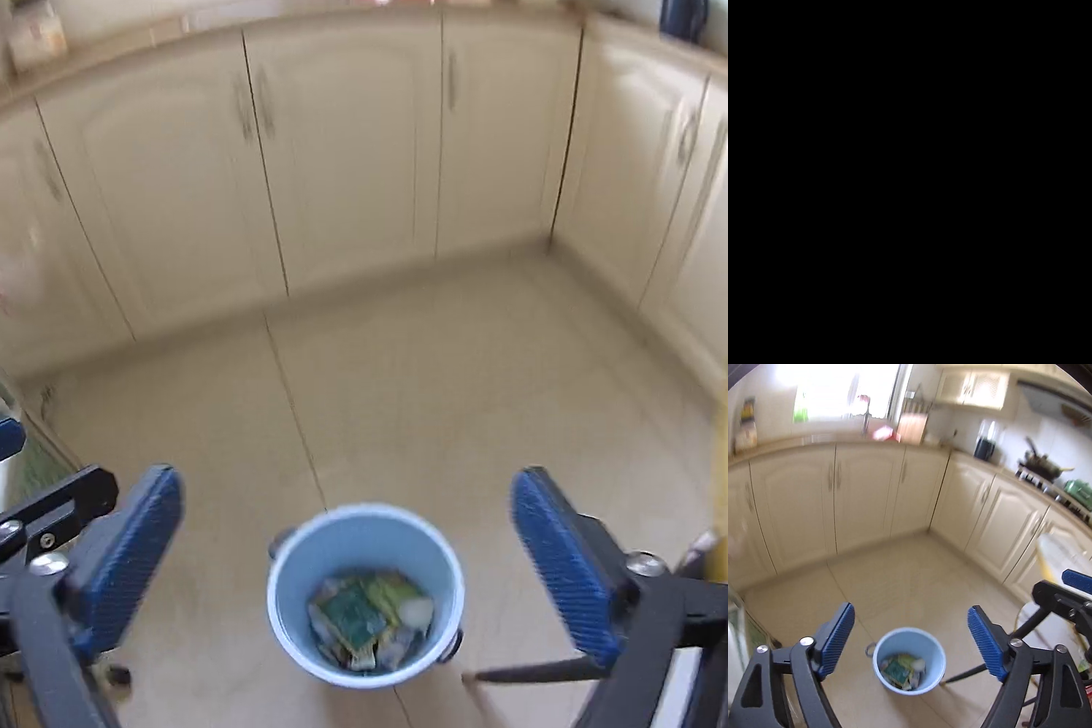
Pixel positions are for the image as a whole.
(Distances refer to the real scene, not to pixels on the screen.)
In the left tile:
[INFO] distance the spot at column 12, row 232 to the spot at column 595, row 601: 1.07 meters.
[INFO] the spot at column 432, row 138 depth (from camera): 0.94 meters.
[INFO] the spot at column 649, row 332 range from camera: 1.05 meters.
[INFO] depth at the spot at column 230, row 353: 1.13 meters.
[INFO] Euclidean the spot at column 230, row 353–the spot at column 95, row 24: 1.08 meters.
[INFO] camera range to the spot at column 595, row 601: 0.07 meters.
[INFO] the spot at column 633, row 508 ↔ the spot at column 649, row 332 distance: 0.52 meters.
